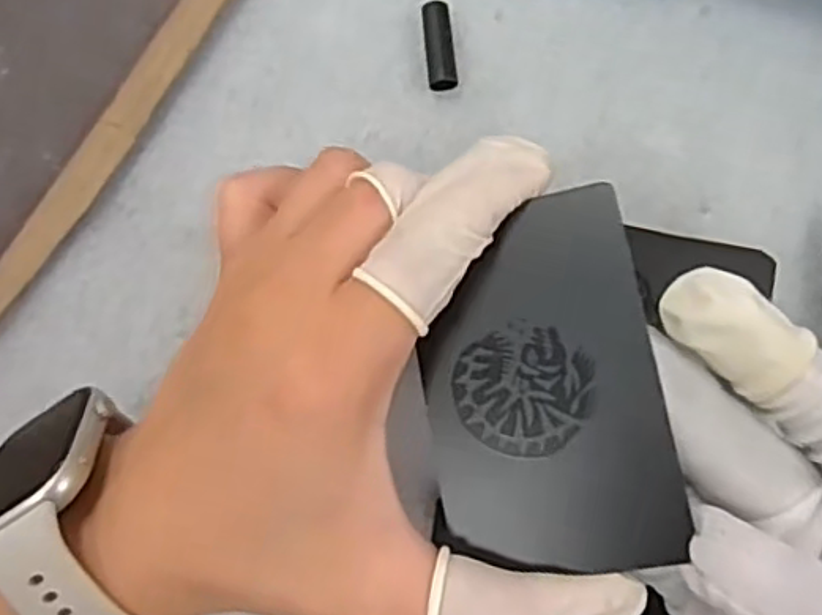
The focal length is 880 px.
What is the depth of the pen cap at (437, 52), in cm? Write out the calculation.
Edge pixels: (433, 0), (444, 92)
Physical size ≈ 3.2 cm
Size in pixels = √((444 − 433)² + (92 − 0)²) = 93 px
Distance from the camera = focal length × physical size ÷ size in pixels = 880 × 3.2 ÷ 93 = 30.3 cm
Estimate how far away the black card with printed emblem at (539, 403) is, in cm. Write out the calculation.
Edge pixels: (537, 195), (624, 573)
Physical size ≈ 9.0 cm
Size in pixels = √((624 − 537)² + (573 − 195)²) = 388 px
Distance from the camera = focal length × physical size ÷ size in pixels = 880 × 9.0 ÷ 388 = 20.4 cm
